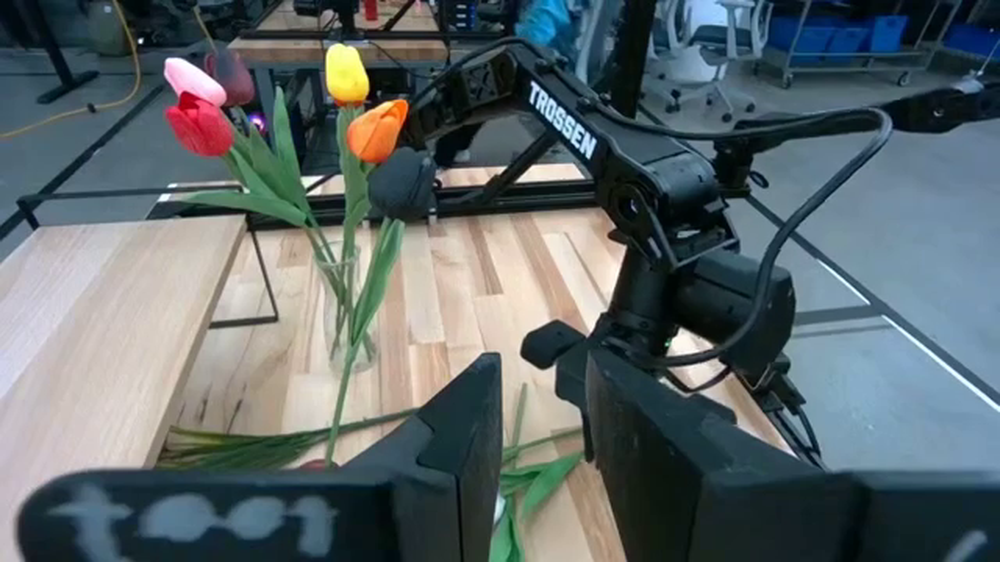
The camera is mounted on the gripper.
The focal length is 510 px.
**width of the yellow tulip at [346, 69] (m)? Reply in plain English.**
About 0.032 meters across.

**I'd like the distance from the camera to the smooth green leaf at [547, 483]. (in m) Reply in plain English.**
About 0.461 meters.

**Can you estimate how long the yellow tulip at [346, 69] is (m)? Reply in plain English.**
It measures roughly 0.046 meters.

**Distance between the smooth green leaf at [547, 483] and the yellow tulip at [346, 69] please
(in m) Reply in plain English.**
About 0.403 meters.

**So how far away from us is the yellow tulip at [346, 69] in this picture (m)? Reply in plain English.**
Roughly 0.423 meters from the viewpoint.

